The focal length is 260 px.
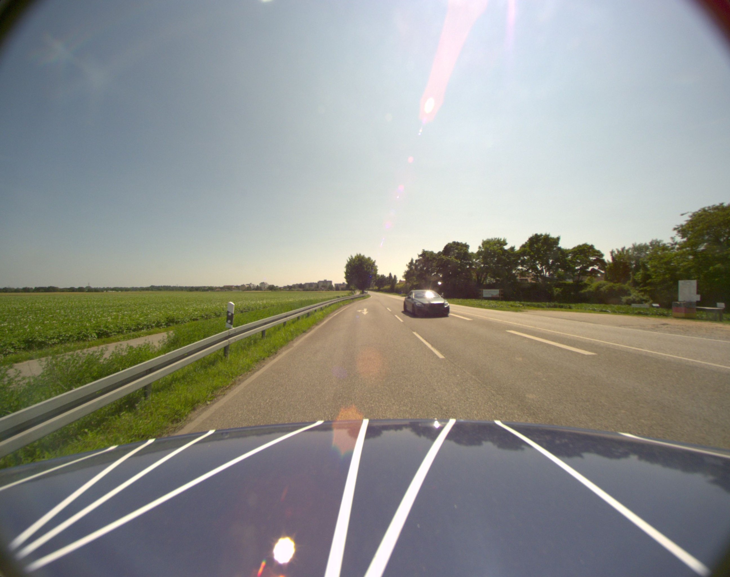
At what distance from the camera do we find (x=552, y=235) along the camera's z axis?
53719 mm

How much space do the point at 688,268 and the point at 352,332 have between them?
48348 mm

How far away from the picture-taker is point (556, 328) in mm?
10150

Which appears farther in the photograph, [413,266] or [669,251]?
[413,266]

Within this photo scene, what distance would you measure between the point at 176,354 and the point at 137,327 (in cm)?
818

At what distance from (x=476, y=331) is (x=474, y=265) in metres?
56.4

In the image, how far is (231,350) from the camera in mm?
6579

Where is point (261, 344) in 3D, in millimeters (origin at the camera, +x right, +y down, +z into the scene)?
(-2958, 1511, 7230)

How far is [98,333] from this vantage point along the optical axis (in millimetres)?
10263

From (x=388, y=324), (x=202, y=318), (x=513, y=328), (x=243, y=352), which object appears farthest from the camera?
(x=202, y=318)

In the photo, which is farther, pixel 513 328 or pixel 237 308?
pixel 237 308

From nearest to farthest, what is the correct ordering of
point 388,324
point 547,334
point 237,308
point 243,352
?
point 243,352, point 547,334, point 388,324, point 237,308

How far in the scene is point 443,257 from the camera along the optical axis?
52567 mm

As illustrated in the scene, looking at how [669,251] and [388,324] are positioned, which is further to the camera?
[669,251]

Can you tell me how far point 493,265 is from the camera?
5196 centimetres

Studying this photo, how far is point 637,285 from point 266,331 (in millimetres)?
66835

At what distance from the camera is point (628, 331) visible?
996cm

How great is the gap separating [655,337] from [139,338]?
18.3 metres

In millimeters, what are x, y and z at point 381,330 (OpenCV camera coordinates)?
(599, 1554, 10264)

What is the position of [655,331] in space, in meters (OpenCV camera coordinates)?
(11.86, 1.65, 10.52)

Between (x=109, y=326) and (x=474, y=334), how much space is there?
14679mm

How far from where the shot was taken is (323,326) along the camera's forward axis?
11.9 m

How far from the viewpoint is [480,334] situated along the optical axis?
8686 mm
